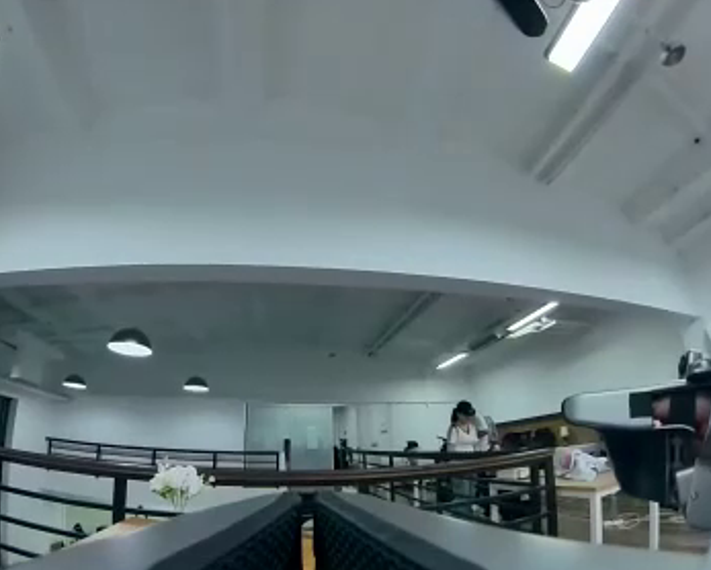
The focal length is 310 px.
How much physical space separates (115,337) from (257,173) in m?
2.29

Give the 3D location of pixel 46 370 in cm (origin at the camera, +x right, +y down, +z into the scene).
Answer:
(-544.8, 126.9, 372.2)

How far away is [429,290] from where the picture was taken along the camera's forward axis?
2160 mm

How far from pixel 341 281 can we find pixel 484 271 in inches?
40.28

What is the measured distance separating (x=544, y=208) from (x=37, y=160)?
4549 millimetres

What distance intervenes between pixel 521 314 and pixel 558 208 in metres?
2.40

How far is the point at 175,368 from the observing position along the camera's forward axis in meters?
5.24

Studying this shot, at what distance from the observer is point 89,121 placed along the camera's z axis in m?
2.10

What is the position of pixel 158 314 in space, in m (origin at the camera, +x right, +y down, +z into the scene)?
(-2.967, 0.363, 4.114)

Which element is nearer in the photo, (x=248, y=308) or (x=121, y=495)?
(x=121, y=495)

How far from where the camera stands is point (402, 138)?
8.880 feet

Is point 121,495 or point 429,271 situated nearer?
point 121,495

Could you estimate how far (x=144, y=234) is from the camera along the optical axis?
1.70 meters

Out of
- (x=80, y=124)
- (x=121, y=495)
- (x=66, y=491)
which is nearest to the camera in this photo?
(x=121, y=495)

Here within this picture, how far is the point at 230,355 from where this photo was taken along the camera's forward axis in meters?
5.55

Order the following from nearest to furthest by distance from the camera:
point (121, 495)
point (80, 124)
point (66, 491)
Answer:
point (121, 495) < point (80, 124) < point (66, 491)

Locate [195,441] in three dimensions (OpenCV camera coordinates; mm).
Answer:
(-3123, 3039, 5038)

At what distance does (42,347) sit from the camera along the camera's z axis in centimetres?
368.8

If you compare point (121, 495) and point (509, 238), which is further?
point (509, 238)

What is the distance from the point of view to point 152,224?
1.75 meters

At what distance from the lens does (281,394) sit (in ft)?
18.43

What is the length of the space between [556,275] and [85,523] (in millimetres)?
6901

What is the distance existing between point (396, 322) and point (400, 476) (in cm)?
391.5
